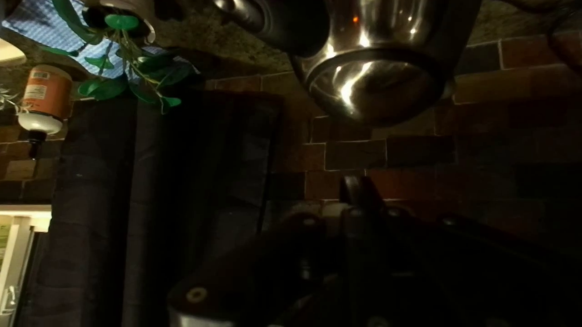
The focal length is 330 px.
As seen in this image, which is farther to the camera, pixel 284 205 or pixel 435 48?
pixel 284 205

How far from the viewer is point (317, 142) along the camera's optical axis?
1.885ft

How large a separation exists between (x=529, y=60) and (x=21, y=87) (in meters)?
0.99

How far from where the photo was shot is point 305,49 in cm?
18.5

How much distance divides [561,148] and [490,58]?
16.5cm

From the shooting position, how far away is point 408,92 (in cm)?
20.0

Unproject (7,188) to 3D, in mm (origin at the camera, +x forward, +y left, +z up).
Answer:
(803, 686, -57)

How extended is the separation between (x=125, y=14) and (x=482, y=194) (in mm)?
521

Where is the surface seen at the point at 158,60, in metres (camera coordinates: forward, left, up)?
(0.435, 0.176, 0.137)

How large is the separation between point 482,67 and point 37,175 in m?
0.94

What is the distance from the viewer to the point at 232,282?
90 millimetres

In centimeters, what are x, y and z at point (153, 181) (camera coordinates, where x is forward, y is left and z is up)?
(55.3, 23.2, -2.9)

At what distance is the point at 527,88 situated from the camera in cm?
48.9

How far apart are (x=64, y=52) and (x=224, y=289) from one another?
63.1cm

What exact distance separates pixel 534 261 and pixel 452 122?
45.8 centimetres

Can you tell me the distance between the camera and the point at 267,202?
577 millimetres

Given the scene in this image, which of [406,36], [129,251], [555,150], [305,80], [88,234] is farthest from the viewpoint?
[88,234]

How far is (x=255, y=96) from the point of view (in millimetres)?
628

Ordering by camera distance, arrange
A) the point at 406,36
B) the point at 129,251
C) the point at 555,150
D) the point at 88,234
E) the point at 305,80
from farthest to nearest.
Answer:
the point at 88,234 > the point at 129,251 > the point at 555,150 > the point at 305,80 > the point at 406,36

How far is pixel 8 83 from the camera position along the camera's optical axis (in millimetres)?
736

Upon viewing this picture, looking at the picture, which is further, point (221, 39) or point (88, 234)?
point (88, 234)

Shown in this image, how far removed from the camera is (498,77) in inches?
19.87

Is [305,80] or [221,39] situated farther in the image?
[221,39]
